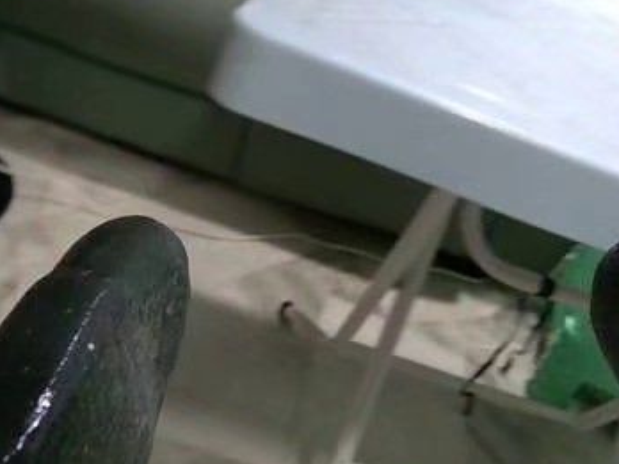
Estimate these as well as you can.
What distance separates the surface at <402, 132> from the camera?
About 336 mm.

What depth does the camera see the surface at <568, 82> at?
About 445 mm.

Which one is more distant from the lens: the surface at <257, 88> or the surface at <77, 292>?
The surface at <257, 88>.

From the surface at <77, 292>, how far is the surface at <568, 82>?
About 427 mm.

Estimate how far the surface at <369, 2> lies from the surface at <257, 88> in the physical scene.
About 142 mm.

